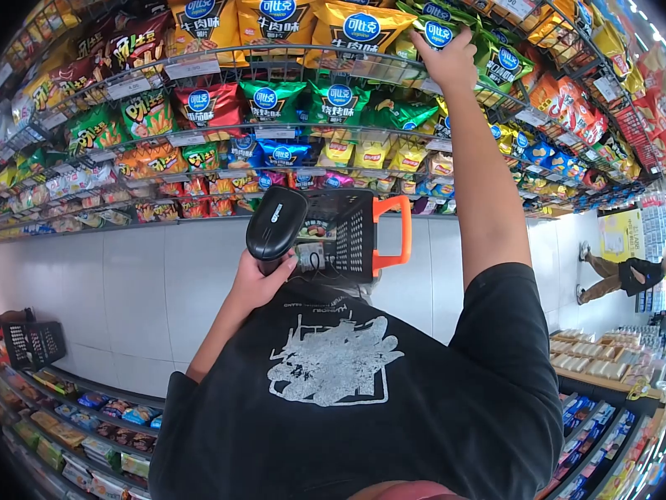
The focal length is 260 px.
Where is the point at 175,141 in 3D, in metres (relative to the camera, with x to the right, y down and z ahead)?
(-0.410, -0.281, 0.529)

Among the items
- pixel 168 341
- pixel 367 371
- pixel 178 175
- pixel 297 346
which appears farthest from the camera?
pixel 168 341

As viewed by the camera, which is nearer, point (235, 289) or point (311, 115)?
point (235, 289)

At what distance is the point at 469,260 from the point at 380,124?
434 mm

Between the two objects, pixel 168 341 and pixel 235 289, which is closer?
pixel 235 289

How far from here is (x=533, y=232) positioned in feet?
5.879

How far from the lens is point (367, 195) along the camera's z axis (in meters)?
1.027

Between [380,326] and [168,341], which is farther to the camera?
[168,341]

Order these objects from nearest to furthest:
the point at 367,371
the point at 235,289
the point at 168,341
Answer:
the point at 367,371 < the point at 235,289 < the point at 168,341

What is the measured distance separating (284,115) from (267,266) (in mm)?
388

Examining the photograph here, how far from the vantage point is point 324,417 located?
0.690 ft

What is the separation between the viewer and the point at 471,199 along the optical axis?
307 millimetres

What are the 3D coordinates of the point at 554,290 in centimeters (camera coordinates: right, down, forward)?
(217.9, 40.7, 180.0)

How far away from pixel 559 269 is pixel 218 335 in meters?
2.885

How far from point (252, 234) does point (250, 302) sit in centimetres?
11.4

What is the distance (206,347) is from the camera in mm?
379

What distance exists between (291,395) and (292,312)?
18.4 cm

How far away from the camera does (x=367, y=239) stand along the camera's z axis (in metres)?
1.027

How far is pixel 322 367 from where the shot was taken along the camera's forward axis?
29.3 centimetres

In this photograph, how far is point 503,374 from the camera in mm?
193

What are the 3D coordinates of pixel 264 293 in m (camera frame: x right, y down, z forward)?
(-0.102, 0.065, 0.368)

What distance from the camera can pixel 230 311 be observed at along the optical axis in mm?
368

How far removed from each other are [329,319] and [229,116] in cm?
52.7
